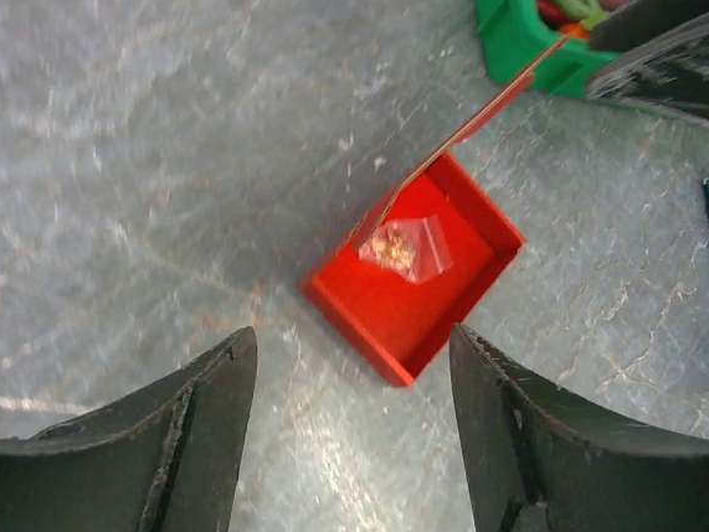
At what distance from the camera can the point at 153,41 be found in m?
0.284

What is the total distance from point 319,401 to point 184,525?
173 mm

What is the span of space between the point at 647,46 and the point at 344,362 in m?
0.209

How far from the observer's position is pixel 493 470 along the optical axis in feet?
0.336

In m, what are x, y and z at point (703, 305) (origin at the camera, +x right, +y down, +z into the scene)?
(0.293, 0.033, 0.401)

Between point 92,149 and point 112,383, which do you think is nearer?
point 112,383

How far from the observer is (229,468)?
11.8 centimetres

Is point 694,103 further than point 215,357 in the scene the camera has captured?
Yes

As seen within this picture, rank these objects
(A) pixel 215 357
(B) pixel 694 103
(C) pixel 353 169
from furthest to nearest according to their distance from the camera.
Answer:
(C) pixel 353 169
(B) pixel 694 103
(A) pixel 215 357

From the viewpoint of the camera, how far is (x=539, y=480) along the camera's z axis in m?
0.076

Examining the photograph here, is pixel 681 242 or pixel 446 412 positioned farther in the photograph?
pixel 681 242

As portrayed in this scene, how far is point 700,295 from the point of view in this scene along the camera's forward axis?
0.403m

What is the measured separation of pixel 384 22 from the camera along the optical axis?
35.6 cm

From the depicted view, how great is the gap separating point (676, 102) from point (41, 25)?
323 millimetres

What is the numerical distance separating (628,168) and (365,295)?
0.924 ft

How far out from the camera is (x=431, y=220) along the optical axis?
0.315m

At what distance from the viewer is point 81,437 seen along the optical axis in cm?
7.1

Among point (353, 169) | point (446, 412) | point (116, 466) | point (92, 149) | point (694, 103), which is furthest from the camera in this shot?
point (353, 169)

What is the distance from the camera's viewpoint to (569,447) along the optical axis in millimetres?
66

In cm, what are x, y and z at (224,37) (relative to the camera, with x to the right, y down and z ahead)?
(-8.0, -14.0, 30.2)

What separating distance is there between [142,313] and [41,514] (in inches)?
7.85

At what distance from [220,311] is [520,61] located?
0.274 metres

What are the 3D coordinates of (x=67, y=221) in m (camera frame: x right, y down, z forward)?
(-0.141, -0.022, 0.239)
